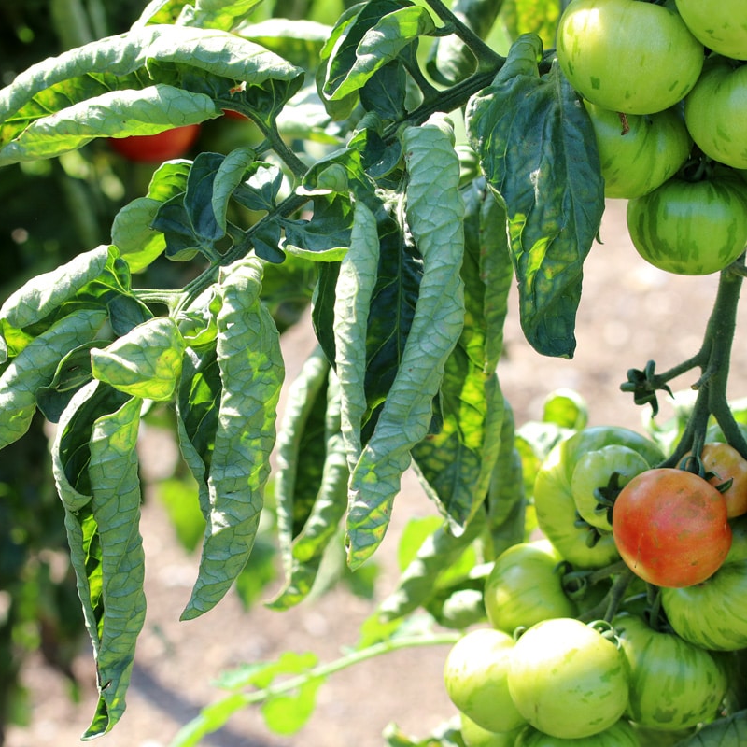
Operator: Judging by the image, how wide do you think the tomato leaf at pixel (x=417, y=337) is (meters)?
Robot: 0.029 m
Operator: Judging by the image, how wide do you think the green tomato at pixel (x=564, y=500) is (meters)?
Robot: 0.060 m
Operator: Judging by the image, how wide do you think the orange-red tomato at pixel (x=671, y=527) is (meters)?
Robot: 0.046 m
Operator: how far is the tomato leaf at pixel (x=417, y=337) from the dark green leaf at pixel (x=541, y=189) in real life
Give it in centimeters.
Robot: 8.5 cm
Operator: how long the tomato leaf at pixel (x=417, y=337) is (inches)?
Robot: 5.6 in
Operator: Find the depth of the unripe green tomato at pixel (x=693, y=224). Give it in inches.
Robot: 26.3 in
